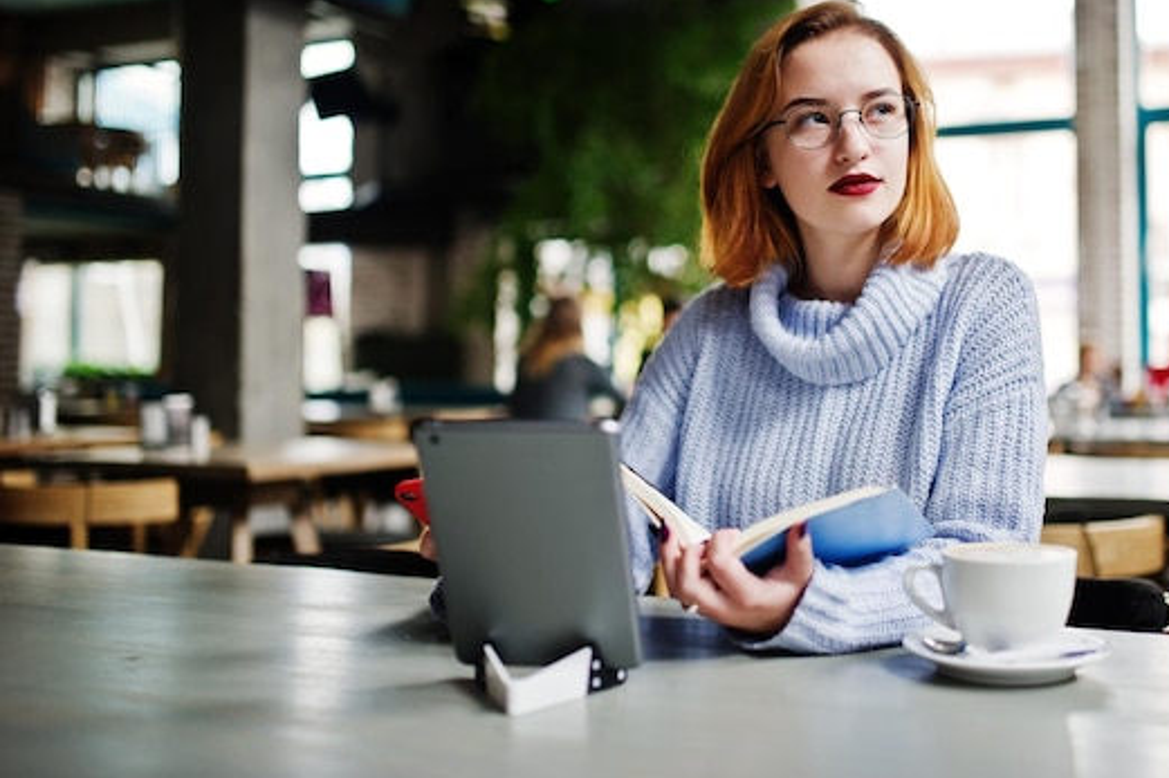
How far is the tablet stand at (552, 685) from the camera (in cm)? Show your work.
Opposite edges: (477, 673), (627, 675)
Actual size ≈ 11.1 cm
Apparent size = √((627 - 477)² + (675 - 673)²) = 150 px
Focal length ≈ 1300 px
Distance from the camera = focal length × actual size / apparent size = 1300 × 11.1 / 150 = 96.2 cm
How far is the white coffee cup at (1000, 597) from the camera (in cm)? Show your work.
Opposite edges: (902, 586), (1075, 586)
Actual size ≈ 13.6 cm
Apparent size = 1075 - 902 = 173 px
Distance from the camera = focal length × actual size / apparent size = 1300 × 13.6 / 173 = 102.2 cm
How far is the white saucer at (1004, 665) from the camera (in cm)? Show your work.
Opposite edges: (903, 646), (1106, 652)
Actual size ≈ 15.7 cm
Apparent size = √((1106 - 903)² + (652 - 646)²) = 203 px
Distance from the camera = focal length × actual size / apparent size = 1300 × 15.7 / 203 = 100.5 cm
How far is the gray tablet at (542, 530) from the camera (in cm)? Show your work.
Opposite edges: (528, 421), (528, 666)
Actual size ≈ 18.5 cm
Apparent size = 666 - 421 = 245 px
Distance from the camera = focal length × actual size / apparent size = 1300 × 18.5 / 245 = 98.2 cm
